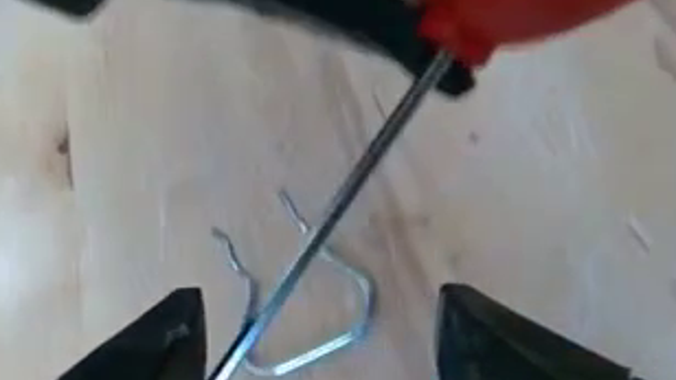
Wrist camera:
Operator: Camera-wise, the spot at pixel x=510, y=185 or the spot at pixel x=53, y=284, which is closer? Answer in a sentence.
Robot: I'd say the spot at pixel x=510, y=185.
Operator: Okay, how far behind the spot at pixel x=451, y=253 does the spot at pixel x=106, y=227 sit? Report lengths in centimetres. Roughly is fine. Answer in a sentence.
Robot: The spot at pixel x=106, y=227 is 6 cm farther back.
Operator: Estimate the real-world distance between the spot at pixel x=66, y=286 and the spot at pixel x=229, y=249. Report lengths in centimetres. Roughly is fine. Tell me briefly.
Robot: Close to 7 cm.
Operator: Is the camera closer to the spot at pixel x=391, y=240 than to the spot at pixel x=66, y=286?
Robot: yes
